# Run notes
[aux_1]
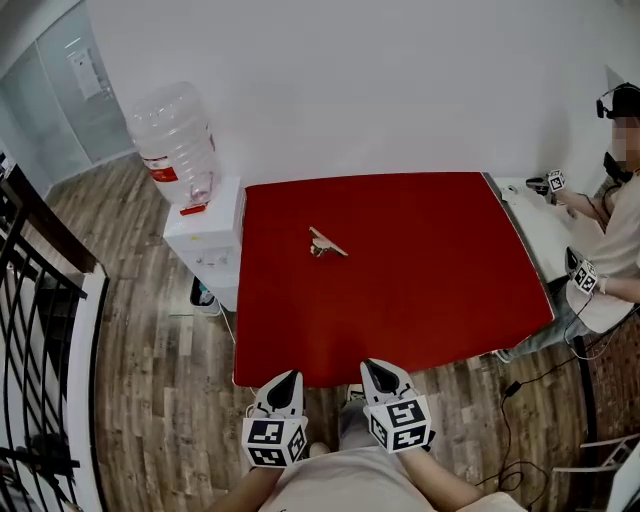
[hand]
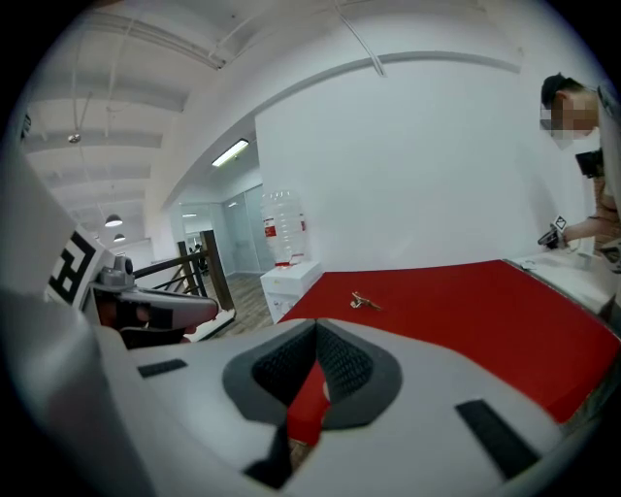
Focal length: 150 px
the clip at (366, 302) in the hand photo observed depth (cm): 54.2
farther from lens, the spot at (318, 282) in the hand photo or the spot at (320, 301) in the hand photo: spot at (318, 282) in the hand photo
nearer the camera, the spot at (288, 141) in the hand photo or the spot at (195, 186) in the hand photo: spot at (288, 141) in the hand photo
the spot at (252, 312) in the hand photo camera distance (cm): 210.6
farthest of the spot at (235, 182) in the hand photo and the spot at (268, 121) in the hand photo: spot at (235, 182) in the hand photo
